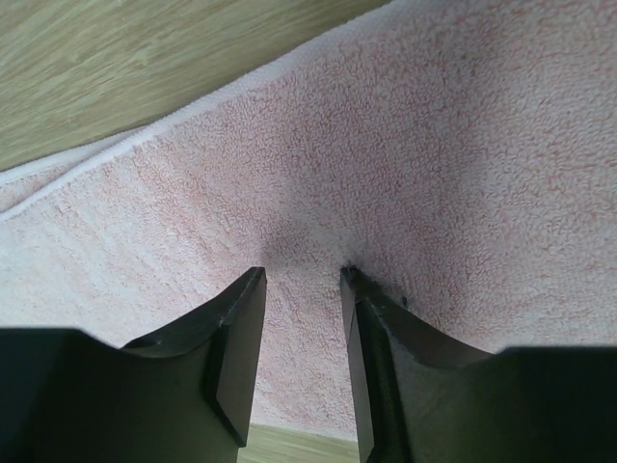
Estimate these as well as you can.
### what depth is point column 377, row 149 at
Roughly 12.3 cm.

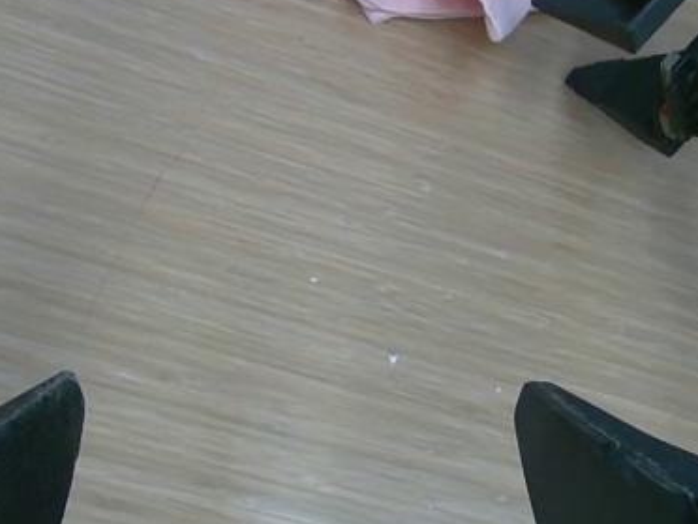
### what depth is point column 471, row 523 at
Roughly 39.7 cm.

